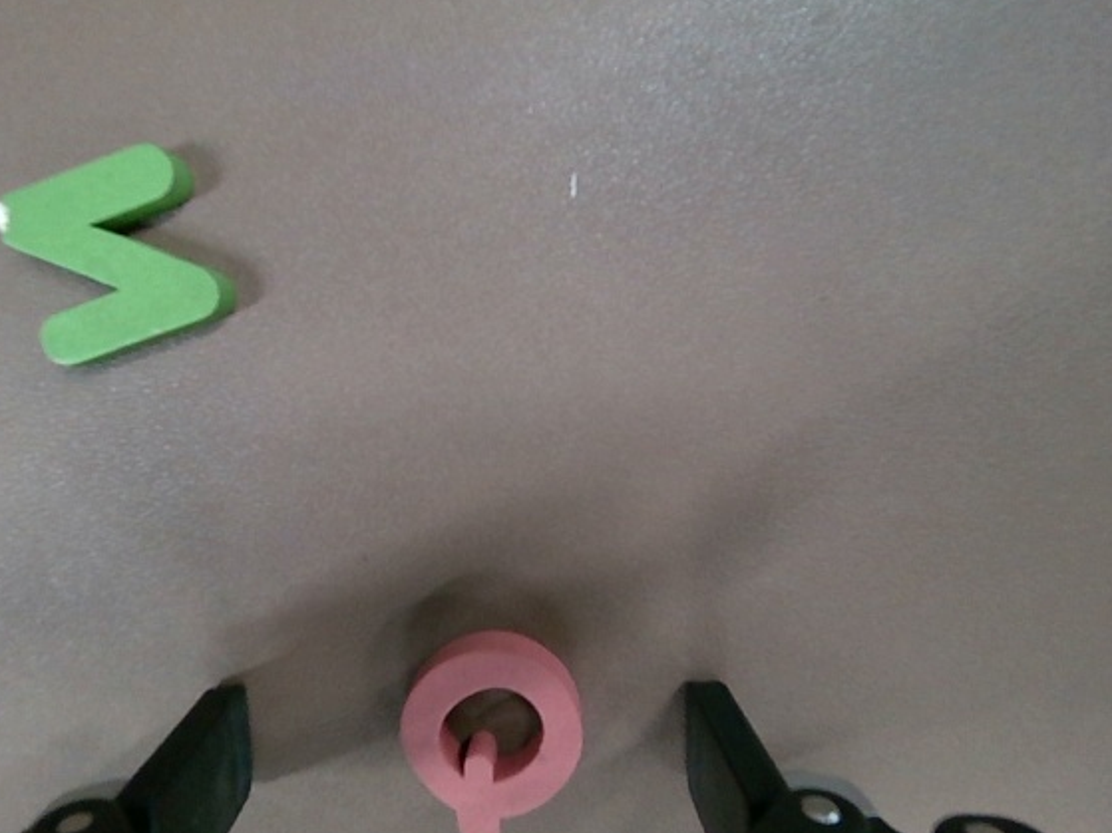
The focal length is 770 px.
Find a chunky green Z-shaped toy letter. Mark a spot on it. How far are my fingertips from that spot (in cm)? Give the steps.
Where the fingertips would meet: pixel (467, 700), depth ≈ 16.4 cm
Chunky green Z-shaped toy letter: pixel (64, 219), depth ≈ 12.5 cm
Forward = object depth - fingertip depth = 12.5 - 16.4 = -3.9 cm
Right of the fingertips ≈ -6.4 cm
Down from the fingertips ≈ -9.3 cm
Straight-line distance = √(forward² + right² + down²) = √((-3.9)² + (-6.4)² + (-9.3)²) = 11.9 cm
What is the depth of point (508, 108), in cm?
12.7
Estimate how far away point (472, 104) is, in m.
0.127
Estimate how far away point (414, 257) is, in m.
0.131
